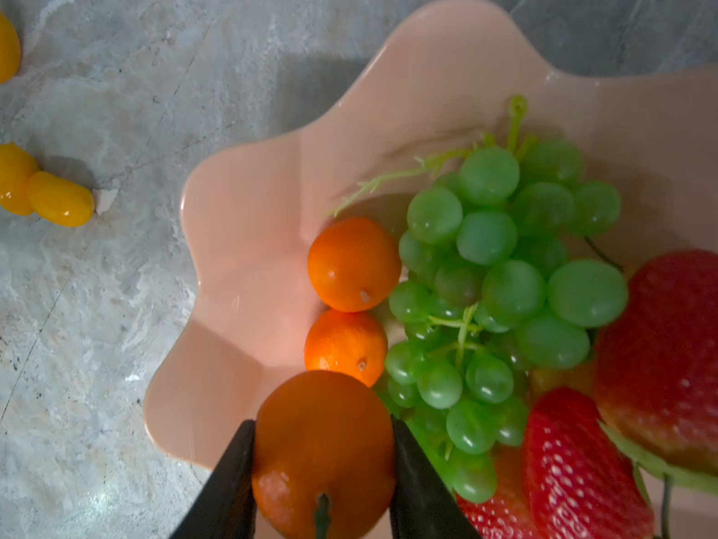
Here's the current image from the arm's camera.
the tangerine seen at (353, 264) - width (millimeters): 40
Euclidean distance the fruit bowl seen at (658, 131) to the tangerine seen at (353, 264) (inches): 4.3
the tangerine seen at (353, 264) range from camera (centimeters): 13.0
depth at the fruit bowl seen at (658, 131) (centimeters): 10.2
